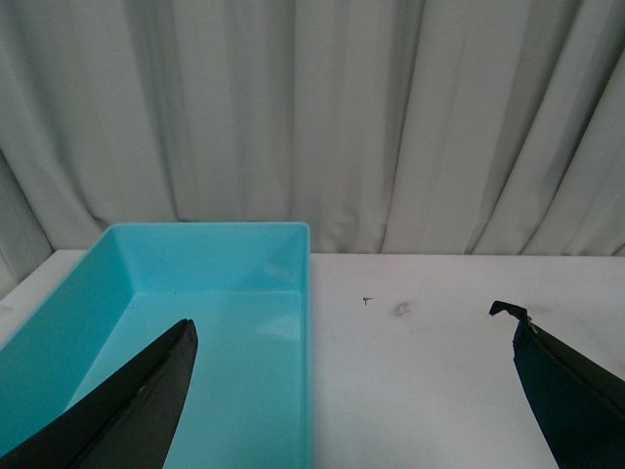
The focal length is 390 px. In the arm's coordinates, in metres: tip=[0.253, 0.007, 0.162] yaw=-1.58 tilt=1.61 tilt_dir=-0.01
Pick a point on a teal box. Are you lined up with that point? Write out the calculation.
Teal box: pixel (245, 283)
Spot straight below the gripper: below the image
Offset right in the image ~ -0.092 m
Offset up in the image ~ 0.350 m
Image right, in the arm's axes = (cos(yaw), sin(yaw)) = (cos(-1.58), sin(-1.58)) = (-0.009, -1.000)
Image up, in the arm's axes = (-sin(yaw), cos(yaw)) = (1.000, -0.009)
Move = offset right * image right + offset up * image up = -0.092 * (-0.009, -1.000) + 0.350 * (1.000, -0.009) = (0.351, 0.089) m
Goal = tip + move = (0.253, 0.007) + (0.351, 0.089) = (0.604, 0.096) m
Length of the move = sqrt(0.351**2 + 0.089**2) = 0.362 m
Lined up (within 0.02 m)? 0.362 >= 0.02, so no
